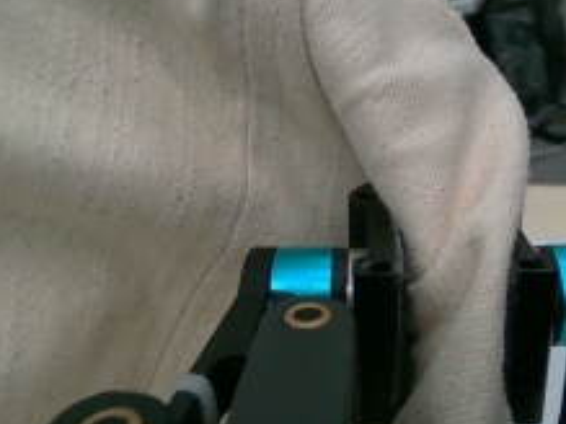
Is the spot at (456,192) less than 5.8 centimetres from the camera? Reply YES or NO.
NO
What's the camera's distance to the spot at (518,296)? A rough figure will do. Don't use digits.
Eight centimetres
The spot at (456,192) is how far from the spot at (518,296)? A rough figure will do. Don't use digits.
Two centimetres
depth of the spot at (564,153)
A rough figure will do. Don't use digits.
One hundred forty-one centimetres
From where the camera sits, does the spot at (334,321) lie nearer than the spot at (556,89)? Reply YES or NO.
YES
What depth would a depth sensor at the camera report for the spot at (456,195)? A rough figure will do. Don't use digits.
Nine centimetres
